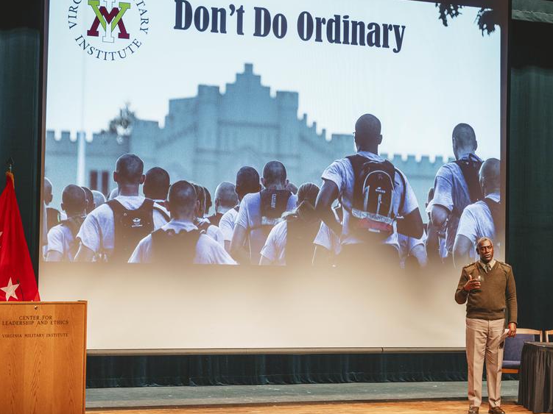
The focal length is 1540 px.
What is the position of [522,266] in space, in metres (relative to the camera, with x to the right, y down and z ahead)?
(2.73, 0.66, 17.10)

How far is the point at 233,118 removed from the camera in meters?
15.1

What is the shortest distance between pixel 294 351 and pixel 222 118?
94.2 inches

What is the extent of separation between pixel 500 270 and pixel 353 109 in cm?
378

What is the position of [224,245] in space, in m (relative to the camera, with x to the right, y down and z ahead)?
(-0.50, 0.37, 14.76)

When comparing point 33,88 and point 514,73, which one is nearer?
point 33,88

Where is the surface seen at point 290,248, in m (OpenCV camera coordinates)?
(0.14, 0.40, 15.10)

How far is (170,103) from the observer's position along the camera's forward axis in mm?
14757

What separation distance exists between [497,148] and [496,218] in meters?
0.78

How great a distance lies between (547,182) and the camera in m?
17.4

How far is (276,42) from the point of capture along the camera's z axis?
15337 mm

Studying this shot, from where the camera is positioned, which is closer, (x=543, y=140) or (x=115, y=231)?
(x=115, y=231)

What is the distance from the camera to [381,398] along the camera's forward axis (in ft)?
46.1

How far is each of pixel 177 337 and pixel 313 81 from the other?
9.68 ft

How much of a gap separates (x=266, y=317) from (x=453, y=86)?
3.36 m

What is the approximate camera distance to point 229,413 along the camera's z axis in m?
12.2

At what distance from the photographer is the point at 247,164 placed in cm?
1509

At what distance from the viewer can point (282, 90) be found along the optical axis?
15337 mm

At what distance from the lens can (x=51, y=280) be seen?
14130mm

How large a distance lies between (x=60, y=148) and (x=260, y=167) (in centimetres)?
204

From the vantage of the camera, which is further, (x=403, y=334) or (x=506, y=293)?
(x=403, y=334)
